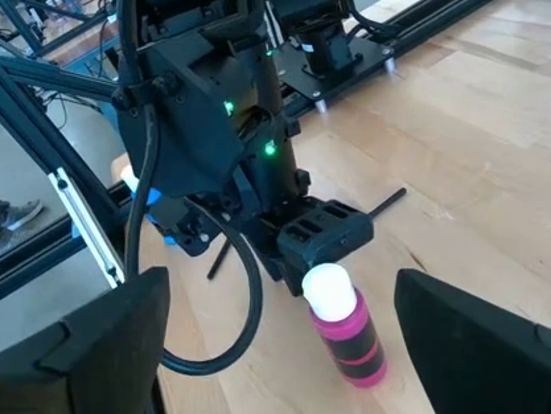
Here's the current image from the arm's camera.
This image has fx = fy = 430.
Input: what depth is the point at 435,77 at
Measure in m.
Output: roughly 0.525 m
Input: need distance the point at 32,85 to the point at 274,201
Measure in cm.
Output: roughly 31.0 cm
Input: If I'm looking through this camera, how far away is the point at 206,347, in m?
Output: roughly 0.363 m
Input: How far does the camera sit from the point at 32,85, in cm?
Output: roughly 42.8 cm
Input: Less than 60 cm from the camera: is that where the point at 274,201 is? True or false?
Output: true
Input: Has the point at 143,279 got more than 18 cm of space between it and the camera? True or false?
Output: false
